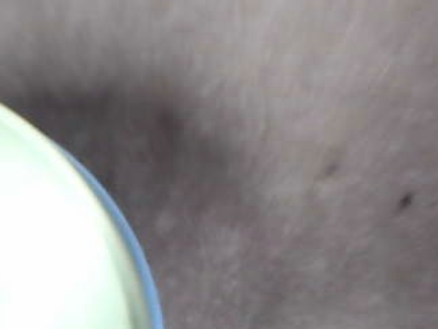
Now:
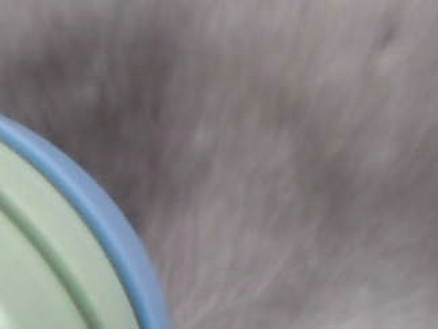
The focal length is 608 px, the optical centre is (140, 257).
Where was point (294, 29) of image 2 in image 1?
[254, 149]
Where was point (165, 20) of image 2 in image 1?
[147, 119]
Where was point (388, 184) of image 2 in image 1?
[315, 293]
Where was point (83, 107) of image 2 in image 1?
hidden
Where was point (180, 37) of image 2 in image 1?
[157, 135]
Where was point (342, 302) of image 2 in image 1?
out of view
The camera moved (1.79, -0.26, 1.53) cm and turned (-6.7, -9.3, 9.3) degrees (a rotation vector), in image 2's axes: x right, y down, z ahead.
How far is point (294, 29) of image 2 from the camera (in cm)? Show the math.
Match in image 1: (254, 149)
Lens distortion: small
Corrected for the turn = (254, 149) rotated by (6.7, 9.3, -9.3) degrees = (338, 40)
Parallax in x = 338 - 294 = 44 px
Pixels from centre = 338 - 140 = 198 px
Depth = (focal length · move right - pixels from centre · move ahead) / parallax = (608 · 1.79 - 198 · 1.53) / 44 = (1088.32 - 302.94) / 44 = 785.38 / 44 = 17.8 cm
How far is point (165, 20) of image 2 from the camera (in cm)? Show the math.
Match in image 1: (147, 119)
Lens distortion: small
Corrected for the turn = (147, 119) rotated by (6.7, 9.3, -9.3) degrees = (219, 32)
Parallax in x = 219 - 165 = 54 px
Pixels from centre = 219 - 140 = 79 px
Depth = (focal length · move right - pixels from centre · move ahead) / parallax = (608 · 1.79 - 79 · 1.53) / 54 = (1088.32 - 120.87) / 54 = 967.45 / 54 = 17.9 cm
